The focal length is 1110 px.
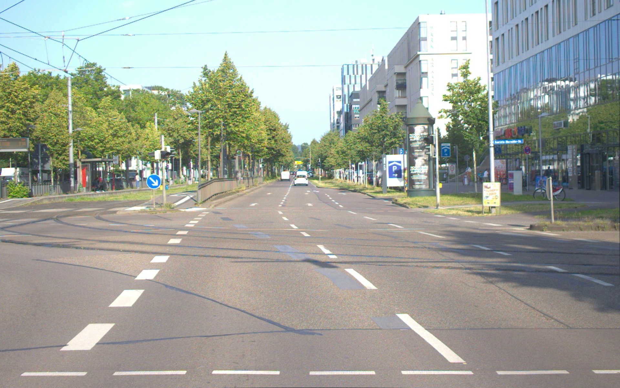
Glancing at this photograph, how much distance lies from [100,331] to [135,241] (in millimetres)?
13674

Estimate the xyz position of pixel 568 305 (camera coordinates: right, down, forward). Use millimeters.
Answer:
(2852, 1255, 12108)

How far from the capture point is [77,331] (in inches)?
404

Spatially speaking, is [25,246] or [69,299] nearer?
[69,299]

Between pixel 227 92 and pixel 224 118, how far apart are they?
1.80 m

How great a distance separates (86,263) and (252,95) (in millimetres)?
57502

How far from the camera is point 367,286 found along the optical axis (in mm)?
13793

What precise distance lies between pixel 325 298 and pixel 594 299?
3.05 metres

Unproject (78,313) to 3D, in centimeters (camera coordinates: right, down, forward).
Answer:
(-242, 129, 1165)

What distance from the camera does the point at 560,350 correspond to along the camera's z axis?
359 inches

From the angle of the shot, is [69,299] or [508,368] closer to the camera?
[508,368]

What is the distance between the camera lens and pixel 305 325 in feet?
34.9

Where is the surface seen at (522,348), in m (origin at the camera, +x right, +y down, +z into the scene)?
(1.81, 1.33, 9.36)

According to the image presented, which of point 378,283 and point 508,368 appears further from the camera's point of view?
point 378,283

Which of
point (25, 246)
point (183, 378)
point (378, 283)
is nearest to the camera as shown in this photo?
point (183, 378)

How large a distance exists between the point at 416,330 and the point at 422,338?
0.59 meters

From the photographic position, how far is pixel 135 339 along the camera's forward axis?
9.82 meters

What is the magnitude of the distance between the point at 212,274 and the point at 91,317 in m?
4.43

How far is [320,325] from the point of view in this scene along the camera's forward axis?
1063 centimetres

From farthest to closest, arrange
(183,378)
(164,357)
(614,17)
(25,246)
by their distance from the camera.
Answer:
(614,17)
(25,246)
(164,357)
(183,378)

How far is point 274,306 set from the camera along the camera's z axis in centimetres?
1213

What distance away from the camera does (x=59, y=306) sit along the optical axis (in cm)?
1222

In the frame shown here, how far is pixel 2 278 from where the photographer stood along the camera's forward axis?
1563cm
